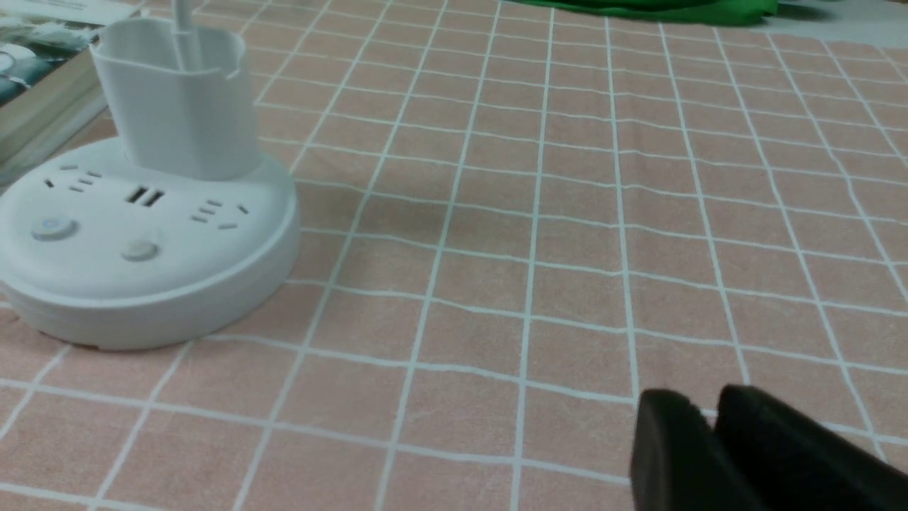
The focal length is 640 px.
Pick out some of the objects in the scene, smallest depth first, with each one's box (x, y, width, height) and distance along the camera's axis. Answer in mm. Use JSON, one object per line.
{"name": "white round plastic device", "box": [0, 138, 300, 212], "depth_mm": 274}
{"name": "white plastic cup", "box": [92, 18, 170, 163], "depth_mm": 293}

